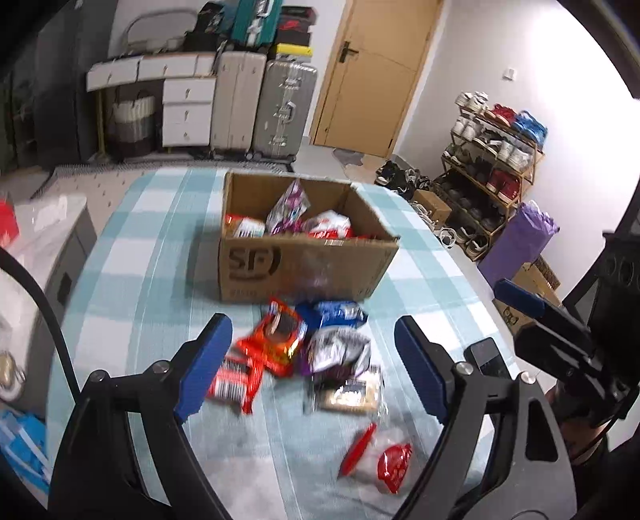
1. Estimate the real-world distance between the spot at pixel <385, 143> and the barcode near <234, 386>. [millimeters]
3266 mm
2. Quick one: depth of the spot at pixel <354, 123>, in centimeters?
262.7 cm
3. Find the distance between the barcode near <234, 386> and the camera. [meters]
0.230 m
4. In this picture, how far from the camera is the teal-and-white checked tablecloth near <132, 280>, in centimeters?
31.1 cm
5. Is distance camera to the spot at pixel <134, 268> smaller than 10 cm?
no
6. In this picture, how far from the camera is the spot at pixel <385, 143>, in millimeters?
2900 mm
